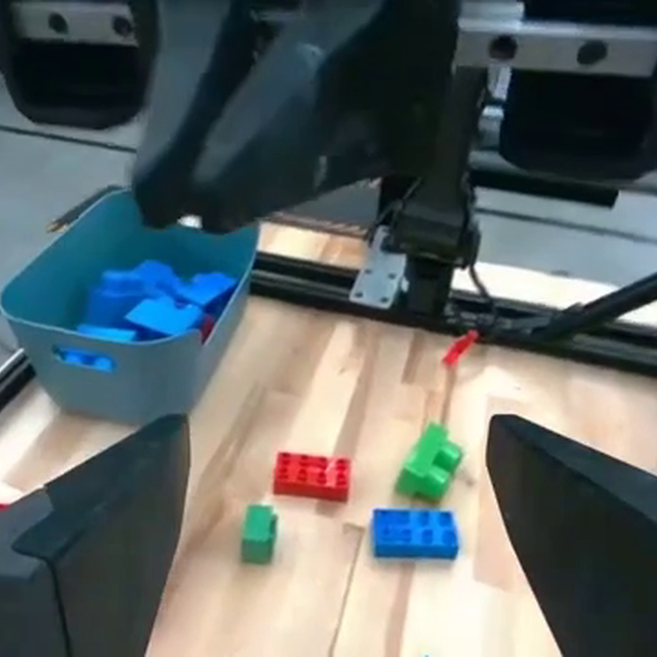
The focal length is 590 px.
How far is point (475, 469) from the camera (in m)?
0.53
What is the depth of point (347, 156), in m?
0.13
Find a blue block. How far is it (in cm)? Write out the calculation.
Location: (415, 531)
Opposite edges: (373, 534), (457, 534)
Apparent size = 457 - 373 = 84 px
Real size ≈ 6.4 cm
Depth = focal length * real size / apparent size = 590 * 6.4 / 84 = 45.0 cm
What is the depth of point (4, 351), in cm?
190.0
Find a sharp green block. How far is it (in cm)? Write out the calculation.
Location: (260, 526)
Opposite edges: (256, 563), (262, 507)
Apparent size = sqrt((262 - 256)^2 + (563 - 507)^2) = 56 px
Real size ≈ 4.2 cm
Depth = focal length * real size / apparent size = 590 * 4.2 / 56 = 44.2 cm
